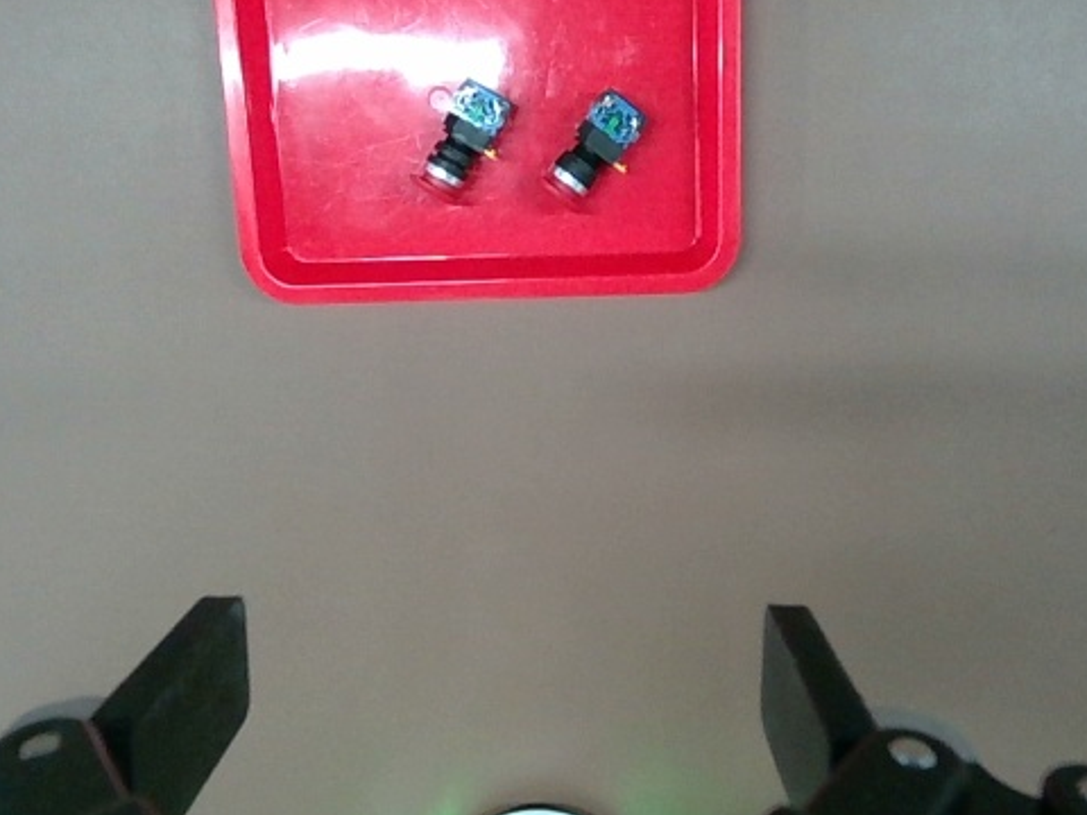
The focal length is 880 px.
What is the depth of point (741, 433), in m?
0.635
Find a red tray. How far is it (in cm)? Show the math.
Pixel: (250, 114)
Edges: (228, 96), (740, 77)
Size in pixels = sqrt((740 - 228)**2 + (96 - 77)**2) = 512 px
Physical size ~ 33.0 cm
Distance from the camera = focal length * physical size / size in pixels = 880 * 33.0 / 512 = 56.7 cm
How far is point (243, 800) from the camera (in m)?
0.705
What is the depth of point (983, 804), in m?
0.102
